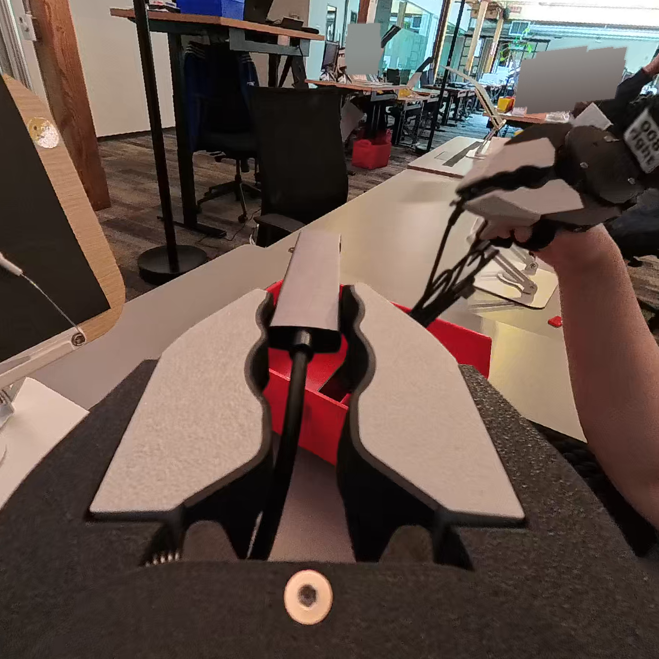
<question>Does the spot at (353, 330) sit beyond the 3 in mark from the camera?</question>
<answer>Yes</answer>
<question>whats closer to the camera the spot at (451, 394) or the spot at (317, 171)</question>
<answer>Weighing the spot at (451, 394) against the spot at (317, 171) for camera distance, the nearer is the spot at (451, 394).</answer>
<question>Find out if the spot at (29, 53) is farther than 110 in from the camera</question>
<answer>Yes</answer>
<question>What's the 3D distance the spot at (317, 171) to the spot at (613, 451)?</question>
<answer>As the crow flies, the spot at (317, 171) to the spot at (613, 451) is 55.2 in.</answer>
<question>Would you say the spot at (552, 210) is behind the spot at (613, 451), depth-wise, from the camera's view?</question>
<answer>No</answer>
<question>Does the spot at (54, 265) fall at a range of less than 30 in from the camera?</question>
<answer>Yes</answer>
